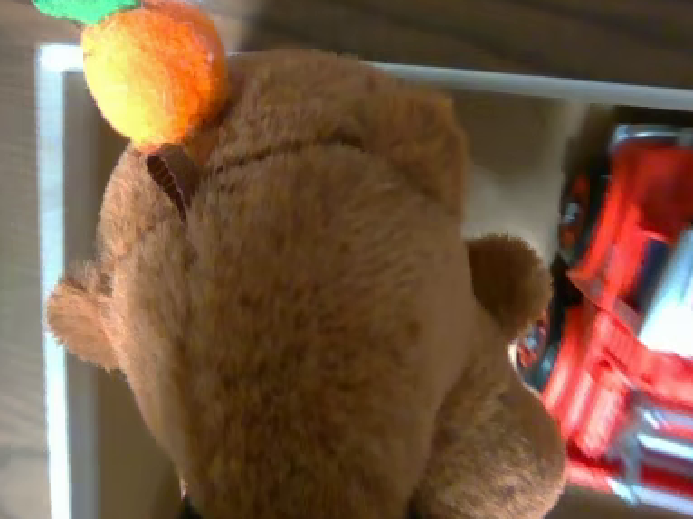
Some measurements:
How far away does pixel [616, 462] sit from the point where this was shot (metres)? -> 0.173 metres
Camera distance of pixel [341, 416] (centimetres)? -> 6.9 centimetres
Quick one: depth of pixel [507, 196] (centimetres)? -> 20.0 centimetres
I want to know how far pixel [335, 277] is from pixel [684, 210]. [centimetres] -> 10.4 centimetres
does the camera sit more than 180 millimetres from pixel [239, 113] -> no
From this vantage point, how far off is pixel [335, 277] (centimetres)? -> 7.3 centimetres
